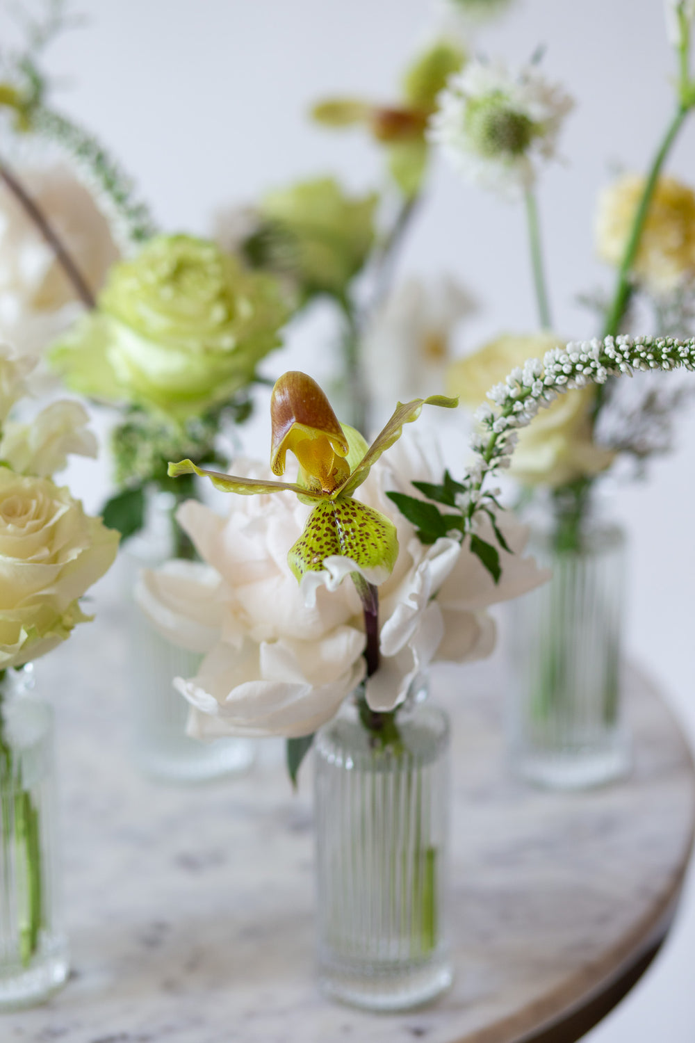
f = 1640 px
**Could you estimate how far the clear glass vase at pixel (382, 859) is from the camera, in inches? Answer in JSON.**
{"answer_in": 23.2}

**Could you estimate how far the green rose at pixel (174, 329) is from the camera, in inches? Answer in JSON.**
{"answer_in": 26.3}

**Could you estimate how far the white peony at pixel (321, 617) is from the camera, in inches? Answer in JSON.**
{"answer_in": 21.4}

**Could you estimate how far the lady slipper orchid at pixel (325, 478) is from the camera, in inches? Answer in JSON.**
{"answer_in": 20.1}

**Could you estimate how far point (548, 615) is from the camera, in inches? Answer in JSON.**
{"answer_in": 30.0}

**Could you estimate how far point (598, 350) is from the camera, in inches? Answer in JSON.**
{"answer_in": 19.9}

